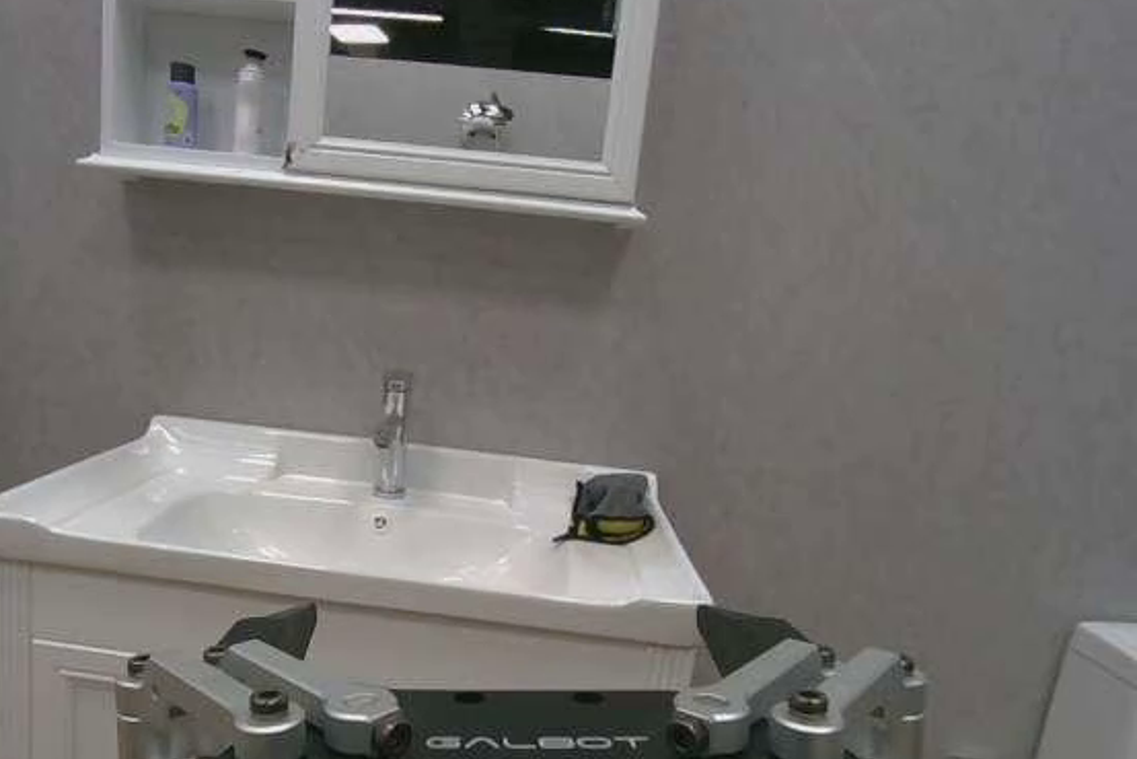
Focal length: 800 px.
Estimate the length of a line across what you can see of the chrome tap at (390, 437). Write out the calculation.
True span ≈ 18.9 cm
Opposite edges: (387, 498), (394, 373)
Span in the image = √((394 − 387)² + (498 − 373)²) = 125 px
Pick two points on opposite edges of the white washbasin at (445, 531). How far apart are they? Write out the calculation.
True span ≈ 77.8 cm
Opposite edges: (40, 480), (689, 563)
Span in the image = √((689 − 40)² + (563 − 480)²) = 654 px
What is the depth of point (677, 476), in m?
1.22
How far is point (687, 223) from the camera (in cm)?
115.7
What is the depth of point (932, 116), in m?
1.10
